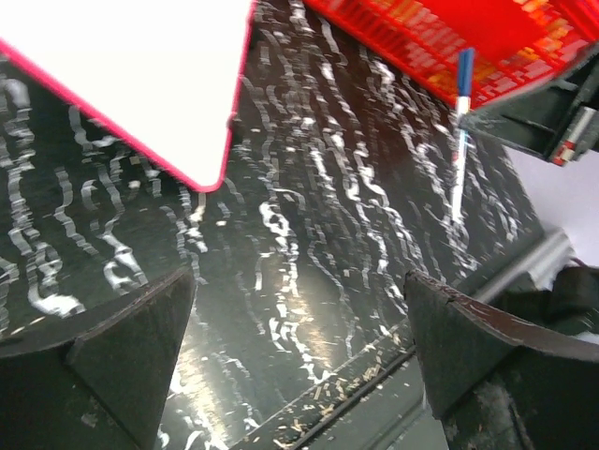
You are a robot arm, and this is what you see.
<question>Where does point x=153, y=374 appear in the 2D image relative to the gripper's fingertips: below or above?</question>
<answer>below</answer>
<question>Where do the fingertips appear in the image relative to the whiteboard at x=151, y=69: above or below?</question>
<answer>below</answer>
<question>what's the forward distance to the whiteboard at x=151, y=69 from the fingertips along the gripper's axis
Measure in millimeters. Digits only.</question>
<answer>199</answer>
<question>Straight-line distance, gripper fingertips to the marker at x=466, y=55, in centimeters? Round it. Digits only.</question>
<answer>30</answer>
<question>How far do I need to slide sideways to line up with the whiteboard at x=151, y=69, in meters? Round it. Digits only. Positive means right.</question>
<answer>-0.12</answer>
